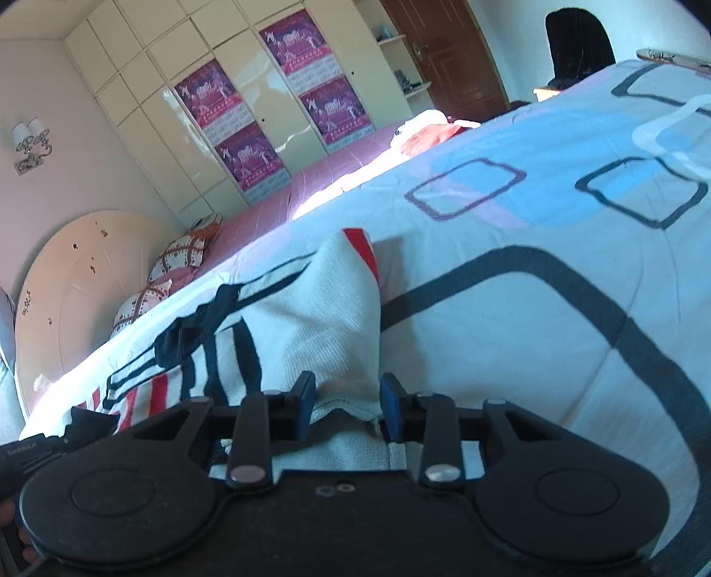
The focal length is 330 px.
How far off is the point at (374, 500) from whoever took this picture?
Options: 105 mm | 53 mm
53 mm
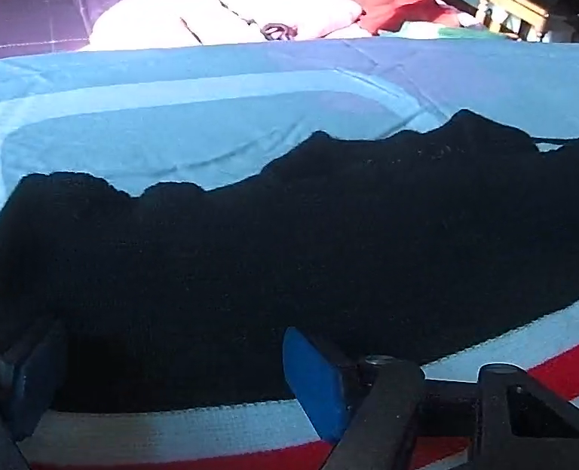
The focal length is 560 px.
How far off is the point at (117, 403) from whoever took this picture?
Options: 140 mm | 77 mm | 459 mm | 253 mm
140 mm
